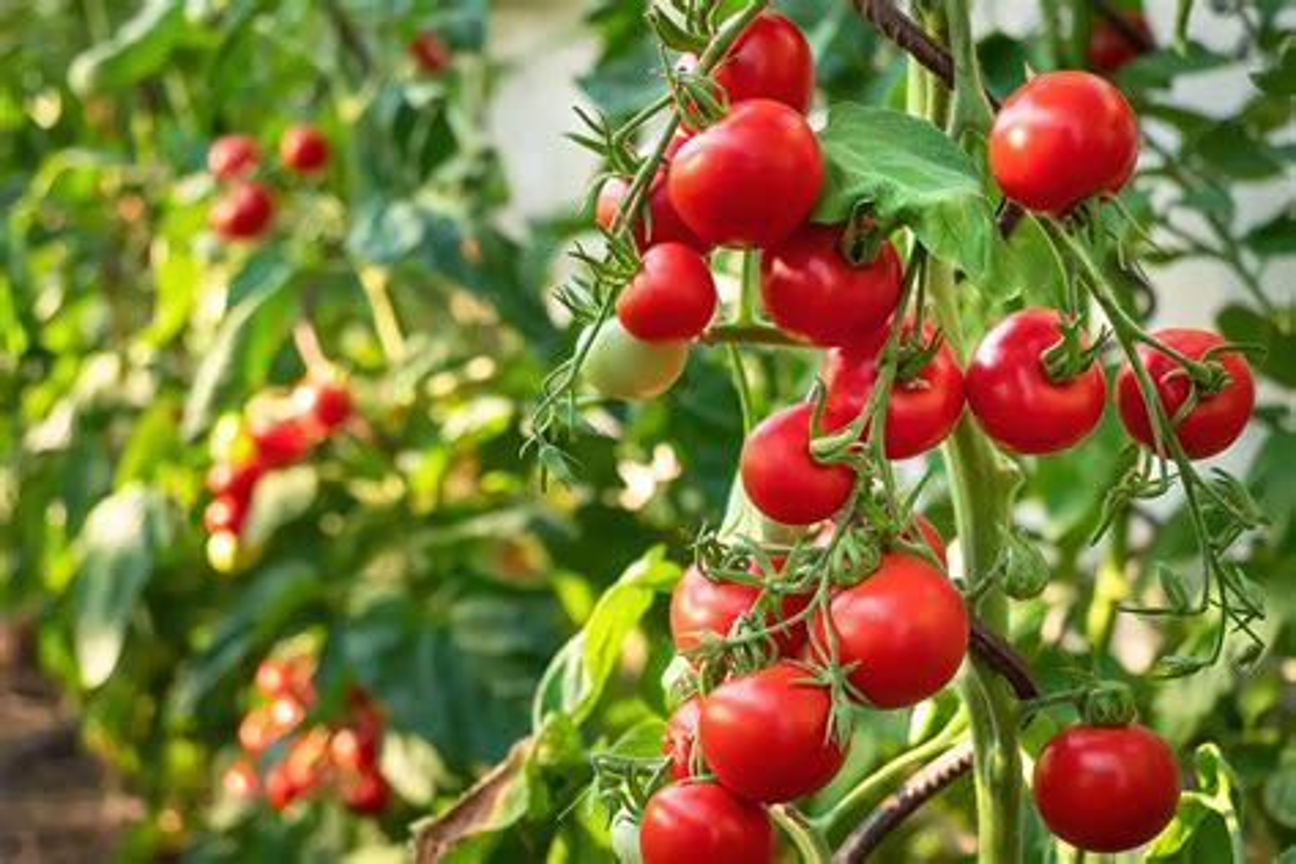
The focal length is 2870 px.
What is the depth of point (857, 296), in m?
0.829
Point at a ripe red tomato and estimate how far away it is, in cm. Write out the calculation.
Pixel: (898, 632)
Edge pixels: (889, 706), (909, 556)
Span in the image = √((909 - 889)² + (706 - 556)²) = 151 px
Real span ≈ 4.3 cm
Distance from the camera = focal length × real span / span in the image = 2870 × 4.3 / 151 = 81.7 cm
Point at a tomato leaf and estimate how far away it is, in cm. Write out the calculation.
Pixel: (911, 190)
Edge pixels: (829, 121), (1018, 285)
Span in the image = √((1018 - 829)² + (285 - 121)²) = 250 px
Real span ≈ 7.2 cm
Distance from the camera = focal length × real span / span in the image = 2870 × 7.2 / 250 = 82.7 cm
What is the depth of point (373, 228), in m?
1.710
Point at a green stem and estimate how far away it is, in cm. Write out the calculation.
Pixel: (889, 775)
Edge pixels: (818, 829), (966, 717)
Span in the image = √((966 - 818)² + (829 - 717)²) = 186 px
Real span ≈ 6.3 cm
Distance from the camera = focal length × real span / span in the image = 2870 × 6.3 / 186 = 97.2 cm
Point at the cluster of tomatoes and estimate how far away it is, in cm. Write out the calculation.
Pixel: (263, 457)
Edge pixels: (209, 561), (329, 381)
Span in the image = √((329 - 209)² + (561 - 381)²) = 216 px
Real span ≈ 14.1 cm
Distance from the camera = focal length × real span / span in the image = 2870 × 14.1 / 216 = 187.3 cm
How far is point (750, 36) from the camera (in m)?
0.869
